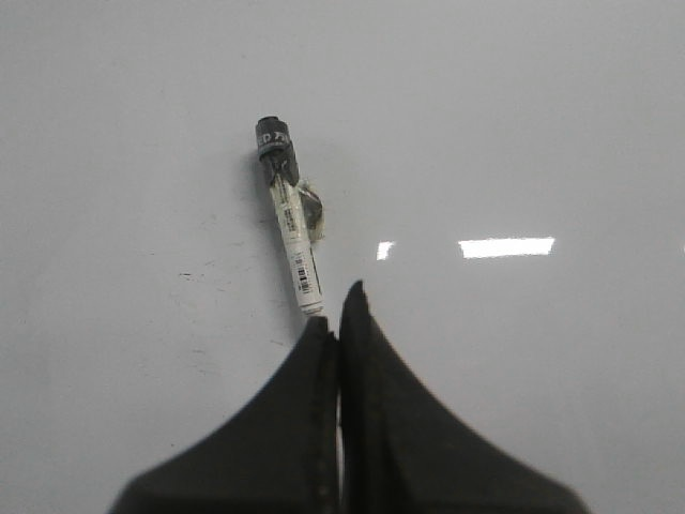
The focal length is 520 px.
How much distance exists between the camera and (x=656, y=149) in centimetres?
33.2

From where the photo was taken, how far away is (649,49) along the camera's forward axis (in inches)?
13.34

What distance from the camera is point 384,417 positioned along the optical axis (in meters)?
0.08

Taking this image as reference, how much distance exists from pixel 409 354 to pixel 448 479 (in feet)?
0.88

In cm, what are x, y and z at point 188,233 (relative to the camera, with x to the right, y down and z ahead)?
(-9.6, 0.0, 32.7)

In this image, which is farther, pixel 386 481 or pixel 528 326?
pixel 528 326

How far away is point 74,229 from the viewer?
0.33m

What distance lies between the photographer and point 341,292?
326mm

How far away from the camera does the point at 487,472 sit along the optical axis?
6.3cm

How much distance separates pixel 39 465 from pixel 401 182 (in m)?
0.28

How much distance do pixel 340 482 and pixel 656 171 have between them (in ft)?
1.05

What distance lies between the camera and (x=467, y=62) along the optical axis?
0.34 m

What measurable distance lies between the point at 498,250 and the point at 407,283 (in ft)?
0.20

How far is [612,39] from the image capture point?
0.34 m

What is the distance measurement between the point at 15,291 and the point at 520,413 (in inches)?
12.40

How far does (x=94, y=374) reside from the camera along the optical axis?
31.9cm

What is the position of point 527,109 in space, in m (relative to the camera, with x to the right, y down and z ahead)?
(0.117, -0.079, 0.336)

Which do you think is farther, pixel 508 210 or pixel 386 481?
pixel 508 210

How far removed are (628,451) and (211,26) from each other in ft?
1.20

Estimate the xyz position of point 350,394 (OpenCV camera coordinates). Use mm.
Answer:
(1, 32, 104)
